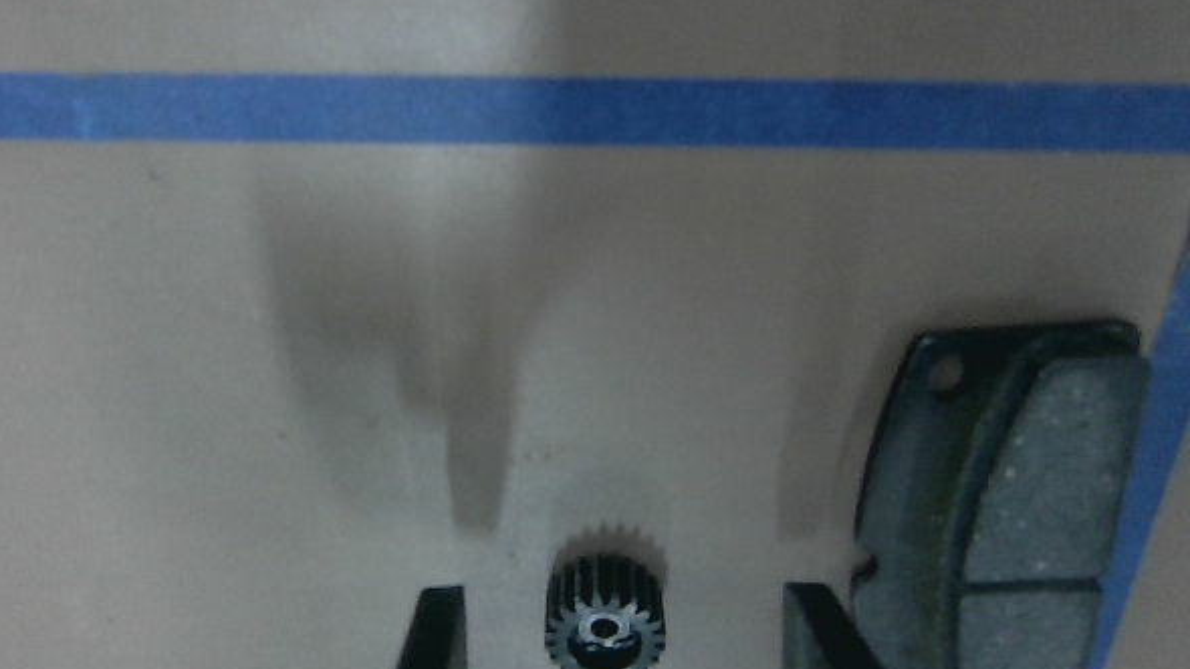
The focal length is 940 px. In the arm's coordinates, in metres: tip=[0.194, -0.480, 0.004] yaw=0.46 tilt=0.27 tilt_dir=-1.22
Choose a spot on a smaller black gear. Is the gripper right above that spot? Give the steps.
Smaller black gear: pixel (606, 619)
Spot straight below the gripper: (621, 617)
Error right in the image ≈ -0.002 m
Error up in the image ≈ -0.002 m
Image right, in the arm's axes = (cos(yaw), sin(yaw)) = (cos(0.46), sin(0.46)) = (0.896, 0.444)
Image up, in the arm's axes = (-sin(yaw), cos(yaw)) = (-0.444, 0.896)
Move = error right * image right + error up * image up = -0.002 * (0.896, 0.444) + (-0.002) * (-0.444, 0.896) = (-0.001, -0.003) m
New position = tip + move = (0.194, -0.480) + (-0.001, -0.003) = (0.193, -0.483) m
Distance to move = sqrt((-0.001)^2 + (-0.003)^2) = 0.003 m
Lined up (within 0.02 m)? 0.003 < 0.02, so yes
